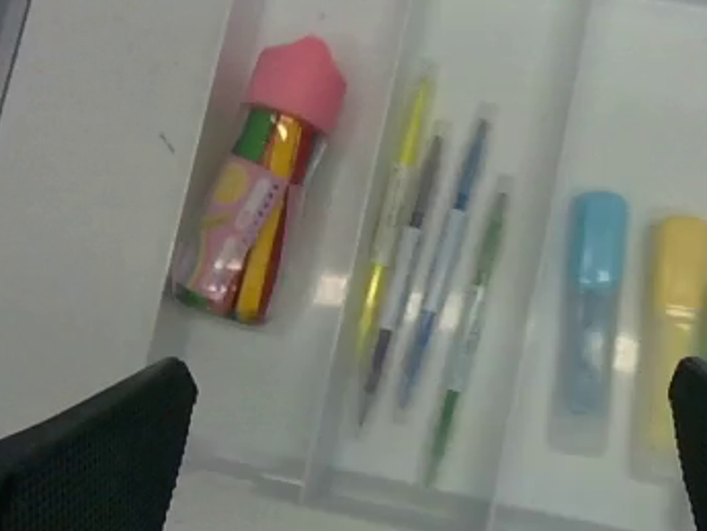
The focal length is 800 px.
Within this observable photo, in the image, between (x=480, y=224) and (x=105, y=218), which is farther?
(x=105, y=218)

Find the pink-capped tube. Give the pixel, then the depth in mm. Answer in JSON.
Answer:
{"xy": [259, 203], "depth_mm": 364}

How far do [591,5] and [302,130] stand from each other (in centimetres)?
15.8

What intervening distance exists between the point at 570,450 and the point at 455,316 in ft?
0.271

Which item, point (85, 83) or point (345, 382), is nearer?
point (345, 382)

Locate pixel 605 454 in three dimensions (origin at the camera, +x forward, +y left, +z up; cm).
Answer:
(35.8, -11.7, -8.8)

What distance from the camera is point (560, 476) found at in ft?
1.183

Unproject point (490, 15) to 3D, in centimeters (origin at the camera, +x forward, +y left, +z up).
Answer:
(40.1, -7.0, 12.6)

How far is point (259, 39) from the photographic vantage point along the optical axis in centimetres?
42.0

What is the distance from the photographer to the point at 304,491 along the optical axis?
0.383 m

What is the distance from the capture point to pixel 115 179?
0.426 meters

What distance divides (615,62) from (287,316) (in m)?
0.205

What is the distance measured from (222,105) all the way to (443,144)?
0.350 ft

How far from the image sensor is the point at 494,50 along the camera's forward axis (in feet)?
1.305

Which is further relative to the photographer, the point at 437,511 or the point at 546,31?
the point at 546,31

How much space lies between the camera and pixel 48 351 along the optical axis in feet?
1.375

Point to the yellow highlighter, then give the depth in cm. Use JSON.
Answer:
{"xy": [677, 316], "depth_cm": 34.8}

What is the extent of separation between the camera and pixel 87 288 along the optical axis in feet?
1.379

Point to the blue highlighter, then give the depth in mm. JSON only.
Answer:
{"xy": [593, 306], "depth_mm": 364}

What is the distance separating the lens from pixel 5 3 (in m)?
0.465
